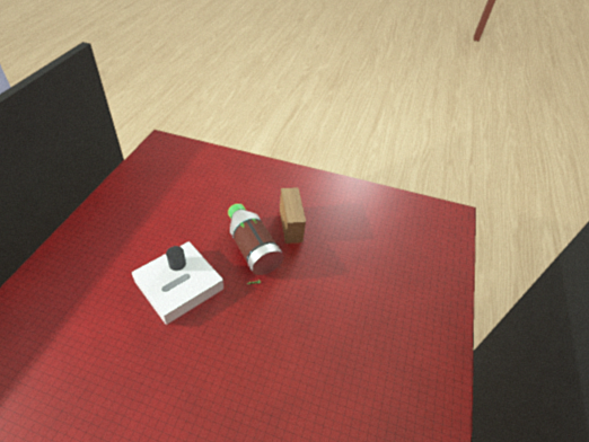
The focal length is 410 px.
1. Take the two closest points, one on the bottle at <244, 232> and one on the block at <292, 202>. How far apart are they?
3.0 cm.
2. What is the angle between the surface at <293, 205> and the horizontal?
0 degrees.
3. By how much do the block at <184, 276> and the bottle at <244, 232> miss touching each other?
4.9 cm.
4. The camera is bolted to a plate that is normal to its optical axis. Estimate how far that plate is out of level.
44 degrees.
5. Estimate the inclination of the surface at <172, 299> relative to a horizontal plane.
0 degrees.
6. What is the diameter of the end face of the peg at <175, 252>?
2.8 cm.
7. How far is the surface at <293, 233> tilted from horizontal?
90 degrees.
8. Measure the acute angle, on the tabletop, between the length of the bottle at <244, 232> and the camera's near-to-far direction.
33 degrees.
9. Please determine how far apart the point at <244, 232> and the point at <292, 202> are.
10.9 cm.
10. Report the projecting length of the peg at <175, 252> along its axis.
2.8 cm.
